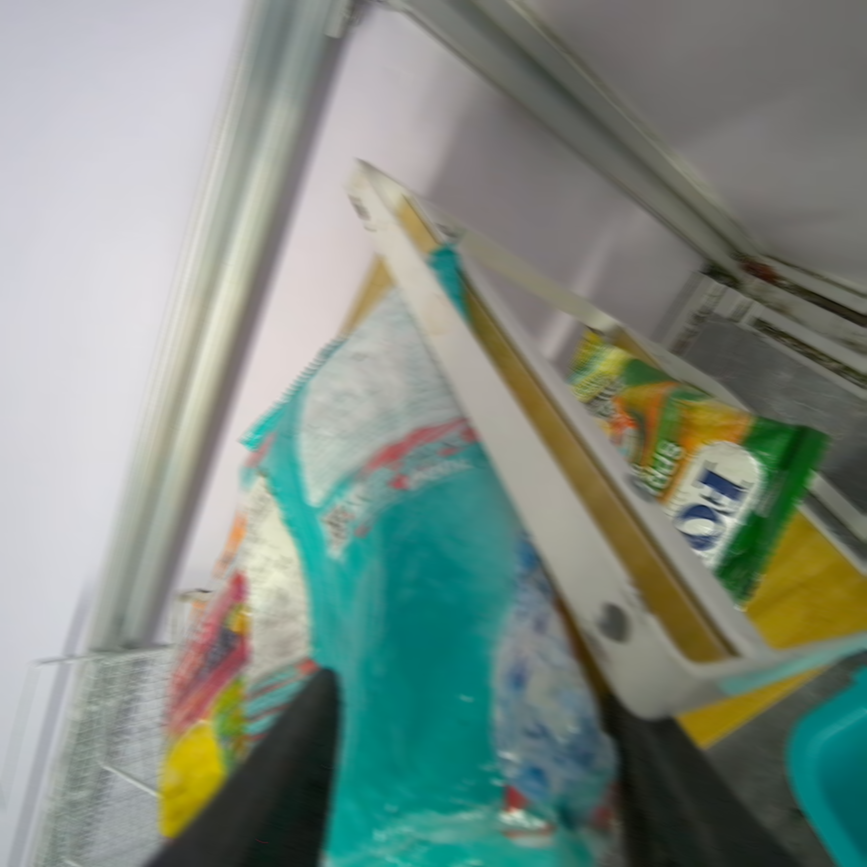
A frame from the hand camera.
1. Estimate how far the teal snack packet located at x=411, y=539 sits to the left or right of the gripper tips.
Left by 13 mm
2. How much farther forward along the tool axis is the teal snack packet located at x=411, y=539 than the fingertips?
25 mm
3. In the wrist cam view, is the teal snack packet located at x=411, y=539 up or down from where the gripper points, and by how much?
Up by 15 mm
